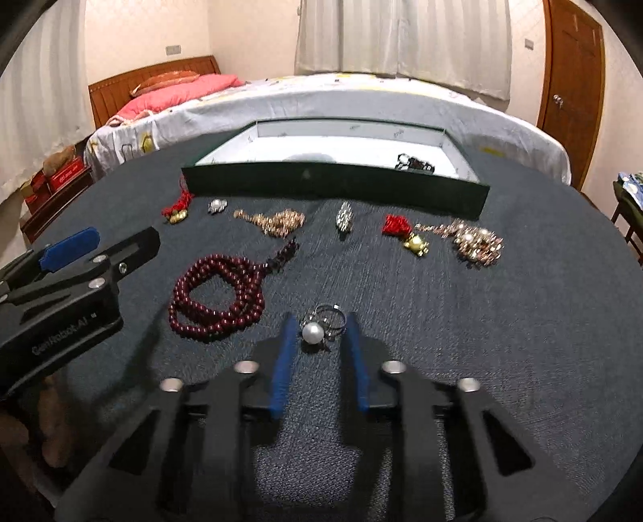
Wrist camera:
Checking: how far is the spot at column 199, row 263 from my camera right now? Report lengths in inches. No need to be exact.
The spot at column 199, row 263 sits about 6in away.

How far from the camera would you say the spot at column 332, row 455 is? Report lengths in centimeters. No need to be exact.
About 8cm from the camera.

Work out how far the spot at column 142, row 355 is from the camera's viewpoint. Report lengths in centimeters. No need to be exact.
12cm.

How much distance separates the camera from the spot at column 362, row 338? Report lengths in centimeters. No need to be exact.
10cm from the camera.

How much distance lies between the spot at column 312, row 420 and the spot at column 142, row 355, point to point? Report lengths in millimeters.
I get 111mm.

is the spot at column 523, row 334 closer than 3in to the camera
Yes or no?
no

